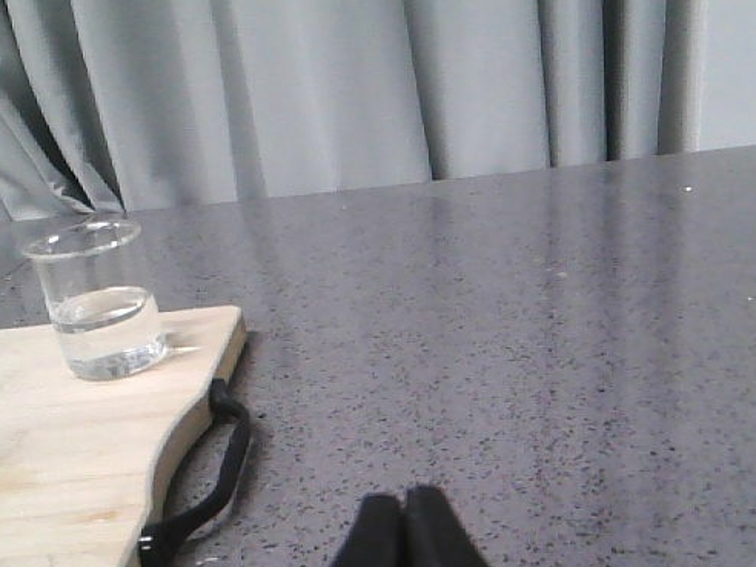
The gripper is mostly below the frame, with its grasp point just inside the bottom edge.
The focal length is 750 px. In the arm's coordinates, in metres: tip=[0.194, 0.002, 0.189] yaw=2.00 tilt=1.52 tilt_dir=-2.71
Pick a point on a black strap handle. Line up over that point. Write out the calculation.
Black strap handle: at (232, 466)
Spot straight below the gripper: below the picture
Error right in the picture ≈ -0.070 m
Error up in the picture ≈ 0.140 m
Picture right, in the arm's axes = (cos(yaw), sin(yaw)) = (cos(2.00), sin(2.00)) = (-0.416, 0.909)
Picture up, in the arm's axes = (-sin(yaw), cos(yaw)) = (-0.909, -0.416)
Move = error right × picture right + error up × picture up = -0.070 × (-0.416, 0.909) + 0.140 × (-0.909, -0.416) = (-0.098, -0.122) m
New position = tip + move = (0.194, 0.002) + (-0.098, -0.122) = (0.096, -0.120) m
Distance to move = √((-0.098)² + (-0.122)²) = 0.156 m
Lined up already (within 0.02 m)? 0.156 ≥ 0.02, so no
